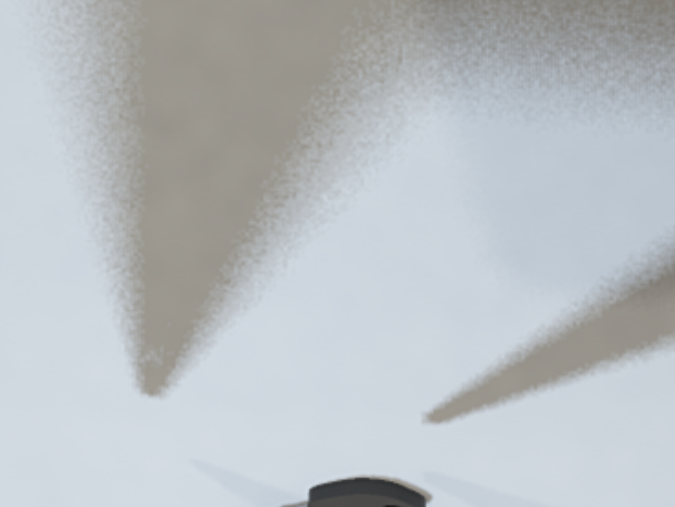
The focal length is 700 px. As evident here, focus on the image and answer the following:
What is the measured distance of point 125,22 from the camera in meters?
0.05

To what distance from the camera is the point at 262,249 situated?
0.251ft

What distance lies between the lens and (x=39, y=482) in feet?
0.51

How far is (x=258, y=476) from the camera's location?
0.463ft

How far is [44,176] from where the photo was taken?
6.8cm

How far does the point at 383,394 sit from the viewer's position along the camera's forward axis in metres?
0.10

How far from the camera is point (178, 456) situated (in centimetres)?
13.4

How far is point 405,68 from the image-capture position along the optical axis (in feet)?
0.18
